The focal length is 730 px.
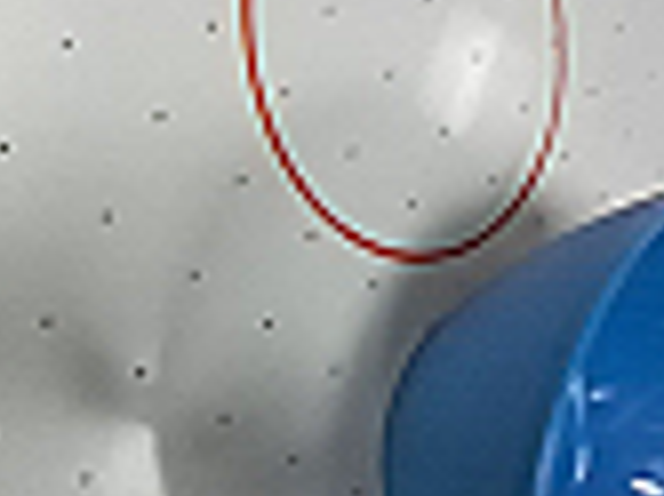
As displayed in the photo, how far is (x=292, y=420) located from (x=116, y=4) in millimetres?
106

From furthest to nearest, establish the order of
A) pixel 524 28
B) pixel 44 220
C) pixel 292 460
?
pixel 524 28 > pixel 292 460 > pixel 44 220

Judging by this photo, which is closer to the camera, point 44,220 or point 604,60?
point 44,220

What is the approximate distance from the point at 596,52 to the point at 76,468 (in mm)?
208

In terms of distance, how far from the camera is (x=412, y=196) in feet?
0.675

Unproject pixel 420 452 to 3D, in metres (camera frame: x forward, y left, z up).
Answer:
(0.170, -0.019, -0.047)

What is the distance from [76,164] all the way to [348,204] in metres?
0.074

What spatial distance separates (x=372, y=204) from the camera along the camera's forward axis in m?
0.197

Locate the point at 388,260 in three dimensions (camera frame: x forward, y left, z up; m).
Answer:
(0.201, -0.014, -0.003)

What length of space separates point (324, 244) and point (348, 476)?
63 mm

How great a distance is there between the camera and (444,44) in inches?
8.31

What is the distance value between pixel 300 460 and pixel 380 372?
0.033m

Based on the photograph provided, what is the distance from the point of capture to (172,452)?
6.32 inches

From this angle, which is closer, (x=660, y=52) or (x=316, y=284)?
(x=316, y=284)

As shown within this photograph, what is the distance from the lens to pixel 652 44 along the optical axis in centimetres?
27.8

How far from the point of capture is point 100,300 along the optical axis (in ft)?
0.484

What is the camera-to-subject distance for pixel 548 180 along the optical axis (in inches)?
9.60

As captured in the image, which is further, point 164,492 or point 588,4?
point 588,4

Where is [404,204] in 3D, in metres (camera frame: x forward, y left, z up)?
(0.204, -0.019, 0.012)

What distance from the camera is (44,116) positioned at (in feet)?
0.454

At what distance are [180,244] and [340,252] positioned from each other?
4.7cm

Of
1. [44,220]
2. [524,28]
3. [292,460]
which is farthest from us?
[524,28]

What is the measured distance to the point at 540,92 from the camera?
0.239 m
